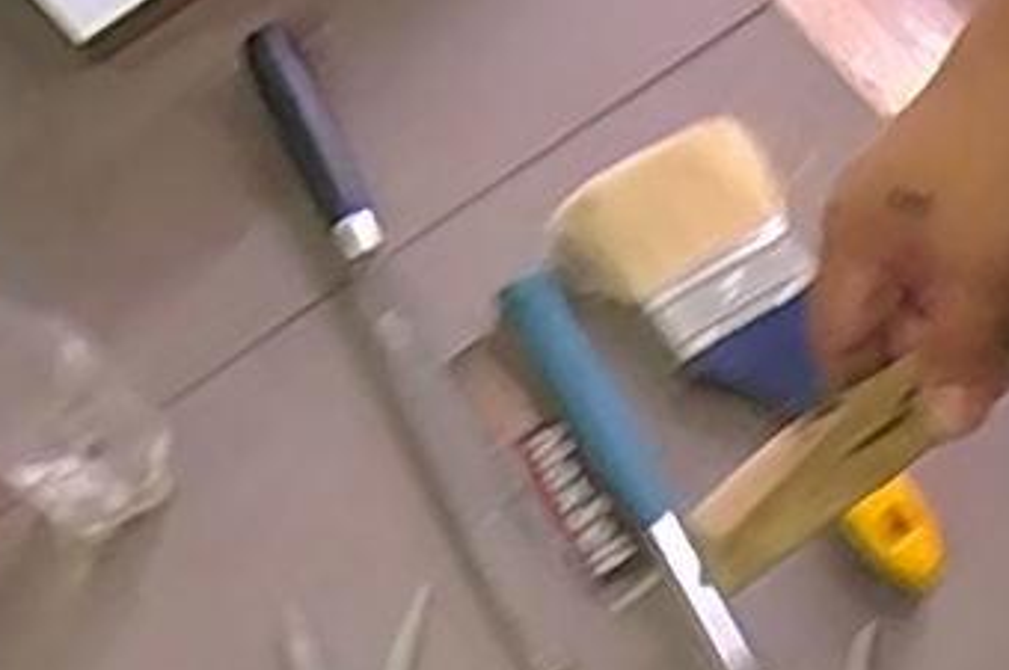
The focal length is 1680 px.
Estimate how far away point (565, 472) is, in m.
0.716
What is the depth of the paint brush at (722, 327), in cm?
72.5
